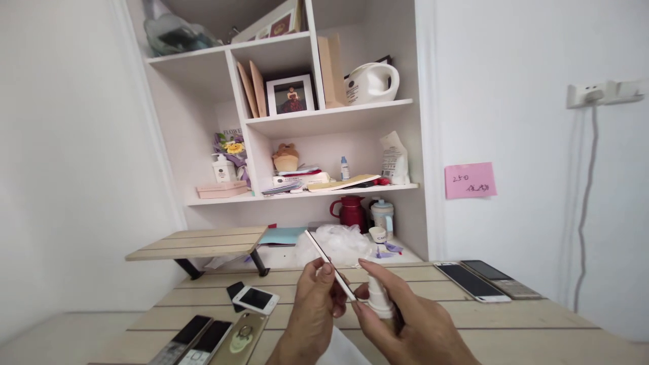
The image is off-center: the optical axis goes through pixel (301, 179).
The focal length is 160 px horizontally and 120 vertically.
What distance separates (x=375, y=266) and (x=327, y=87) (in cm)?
62.5

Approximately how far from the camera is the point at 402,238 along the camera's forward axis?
2.429 feet

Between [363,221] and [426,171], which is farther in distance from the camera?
[363,221]

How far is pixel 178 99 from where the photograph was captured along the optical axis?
63.5 centimetres

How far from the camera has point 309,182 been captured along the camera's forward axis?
2.468 ft

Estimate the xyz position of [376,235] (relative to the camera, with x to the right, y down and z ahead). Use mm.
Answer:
(333, 328, 714)

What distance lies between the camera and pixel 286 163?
0.782 m

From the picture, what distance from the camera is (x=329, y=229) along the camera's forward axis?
77.7cm

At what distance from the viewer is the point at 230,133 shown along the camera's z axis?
891 millimetres

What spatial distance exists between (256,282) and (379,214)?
596 millimetres

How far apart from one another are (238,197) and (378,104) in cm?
64.7

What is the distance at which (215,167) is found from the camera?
79.7 centimetres

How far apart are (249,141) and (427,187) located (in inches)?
24.33

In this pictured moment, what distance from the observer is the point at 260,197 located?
58.0cm

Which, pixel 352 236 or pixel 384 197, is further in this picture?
pixel 384 197

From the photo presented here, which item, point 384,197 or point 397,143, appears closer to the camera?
point 397,143

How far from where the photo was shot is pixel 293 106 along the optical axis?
60.9 centimetres

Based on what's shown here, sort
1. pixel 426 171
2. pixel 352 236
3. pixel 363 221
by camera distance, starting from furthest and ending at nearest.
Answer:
pixel 363 221, pixel 352 236, pixel 426 171

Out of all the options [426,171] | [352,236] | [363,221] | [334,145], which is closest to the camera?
[426,171]

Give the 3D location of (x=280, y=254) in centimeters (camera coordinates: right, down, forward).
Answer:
(-9.3, 43.9, 70.7)

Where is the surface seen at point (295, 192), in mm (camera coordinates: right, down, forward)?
(-23, 62, 589)

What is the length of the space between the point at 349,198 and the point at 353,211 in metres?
0.086

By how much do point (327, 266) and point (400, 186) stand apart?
46.4cm
